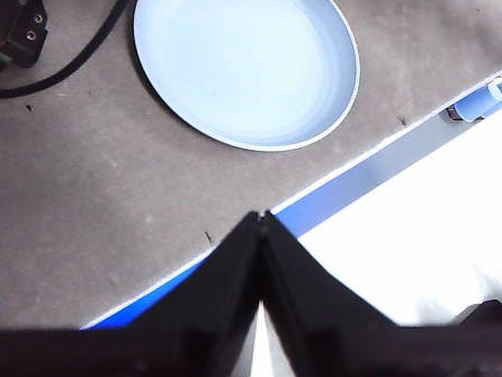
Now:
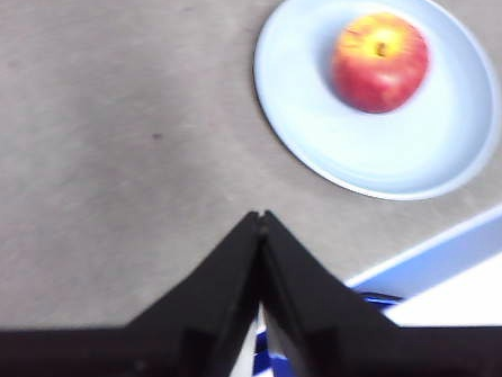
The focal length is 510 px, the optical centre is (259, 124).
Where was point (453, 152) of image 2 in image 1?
[323, 108]
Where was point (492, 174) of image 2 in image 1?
[357, 127]
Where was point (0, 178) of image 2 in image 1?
out of view
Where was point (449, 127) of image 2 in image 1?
[319, 86]
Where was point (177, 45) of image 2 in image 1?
hidden
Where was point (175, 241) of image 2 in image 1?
[57, 211]
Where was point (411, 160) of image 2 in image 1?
[287, 117]
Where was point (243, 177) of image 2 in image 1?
[126, 142]
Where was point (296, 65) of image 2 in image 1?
[173, 32]
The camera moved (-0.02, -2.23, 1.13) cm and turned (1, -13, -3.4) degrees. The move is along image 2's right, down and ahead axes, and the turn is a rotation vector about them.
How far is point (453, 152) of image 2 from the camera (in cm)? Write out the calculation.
Match in image 1: (323, 108)
Lens distortion: small
Corrected for the turn = (323, 108) rotated by (-1, 13, 3.4) degrees = (447, 124)
Parallax in y = 124 - 152 = -28 px
Pixels from centre = 124 - 124 = 0 px
Depth = (focal length * move down - pixels from centre * move ahead) / parallax = (510 * (-2.23) - 0 * 1.13) / (-28) = (-1137.3 - 0) / (-28) = -1137.3 / (-28) = 40.6 cm
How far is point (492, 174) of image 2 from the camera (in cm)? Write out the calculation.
Match in image 1: (357, 127)
Lens distortion: small
Corrected for the turn = (357, 127) rotated by (-1, 13, 3.4) degrees = (484, 146)
Parallax in y = 146 - 174 = -28 px
Pixels from centre = 146 - 124 = 22 px
Depth = (focal length * move down - pixels from centre * move ahead) / parallax = (510 * (-2.23) - 22 * 1.13) / (-28) = (-1137.3 - 24.86) / (-28) = -1162.16 / (-28) = 41.5 cm
